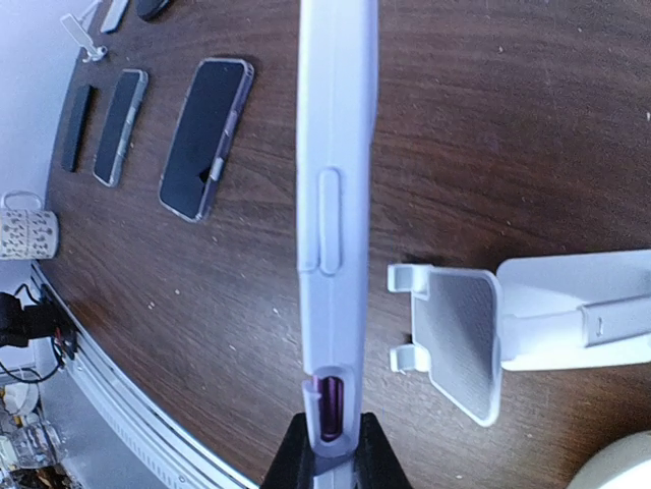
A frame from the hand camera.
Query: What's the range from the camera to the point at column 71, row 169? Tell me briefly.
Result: About 44.5 cm from the camera.
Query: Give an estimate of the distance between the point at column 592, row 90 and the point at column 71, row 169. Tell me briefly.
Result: Around 65.2 cm.
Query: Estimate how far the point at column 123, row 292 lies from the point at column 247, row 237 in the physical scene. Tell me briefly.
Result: Around 21.8 cm, point to point.
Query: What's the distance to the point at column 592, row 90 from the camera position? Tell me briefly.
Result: Around 15.7 cm.
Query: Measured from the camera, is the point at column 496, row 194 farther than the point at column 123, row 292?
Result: Nope
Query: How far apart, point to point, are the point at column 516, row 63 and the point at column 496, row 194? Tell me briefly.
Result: That's roughly 8.8 cm.
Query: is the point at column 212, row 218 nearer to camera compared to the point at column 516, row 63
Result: Nope
